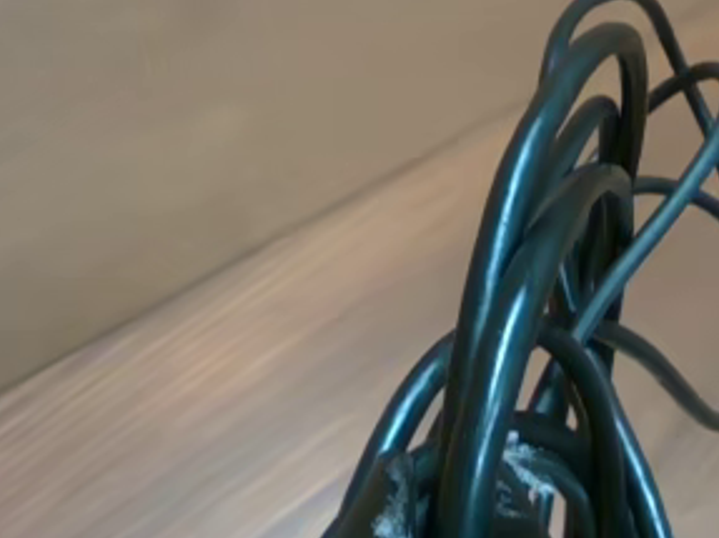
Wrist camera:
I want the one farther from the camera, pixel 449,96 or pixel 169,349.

pixel 449,96

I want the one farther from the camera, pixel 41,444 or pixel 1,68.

pixel 41,444

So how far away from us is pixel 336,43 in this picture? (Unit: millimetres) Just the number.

484

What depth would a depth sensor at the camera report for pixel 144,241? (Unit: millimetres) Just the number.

486

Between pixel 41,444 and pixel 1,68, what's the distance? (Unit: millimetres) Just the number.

202

